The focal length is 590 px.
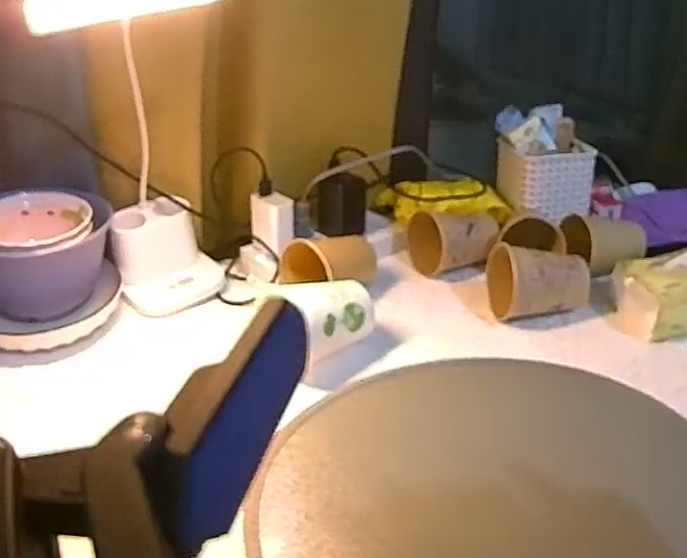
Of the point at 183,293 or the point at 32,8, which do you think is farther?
the point at 183,293

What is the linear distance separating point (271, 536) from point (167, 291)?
296 millimetres

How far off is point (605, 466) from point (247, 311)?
345mm

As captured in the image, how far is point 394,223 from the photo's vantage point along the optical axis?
69.1cm

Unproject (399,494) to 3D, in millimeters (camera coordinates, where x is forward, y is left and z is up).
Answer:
(354, -28, -136)

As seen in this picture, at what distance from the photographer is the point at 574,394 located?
428mm

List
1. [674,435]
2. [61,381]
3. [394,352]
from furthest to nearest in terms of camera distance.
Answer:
1. [394,352]
2. [61,381]
3. [674,435]

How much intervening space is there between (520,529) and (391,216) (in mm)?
453

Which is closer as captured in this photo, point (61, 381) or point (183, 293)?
point (61, 381)

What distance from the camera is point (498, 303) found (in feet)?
1.812

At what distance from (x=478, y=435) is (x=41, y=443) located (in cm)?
31.1

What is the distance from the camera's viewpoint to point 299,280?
0.580 meters

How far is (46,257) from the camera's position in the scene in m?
0.445

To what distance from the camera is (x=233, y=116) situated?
1.942ft

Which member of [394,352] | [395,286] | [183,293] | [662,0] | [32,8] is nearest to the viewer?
[32,8]

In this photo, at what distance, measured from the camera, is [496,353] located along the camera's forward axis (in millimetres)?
495

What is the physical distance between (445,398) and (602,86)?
0.721 metres

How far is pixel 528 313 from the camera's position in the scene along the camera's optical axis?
1.722ft

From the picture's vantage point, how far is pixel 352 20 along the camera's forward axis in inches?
22.24

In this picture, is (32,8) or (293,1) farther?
(293,1)

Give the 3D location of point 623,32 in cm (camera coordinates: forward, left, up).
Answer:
(86.7, -47.7, 42.2)

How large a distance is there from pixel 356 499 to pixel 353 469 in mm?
27

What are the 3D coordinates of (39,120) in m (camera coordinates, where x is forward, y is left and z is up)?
(0.517, 0.310, 0.134)
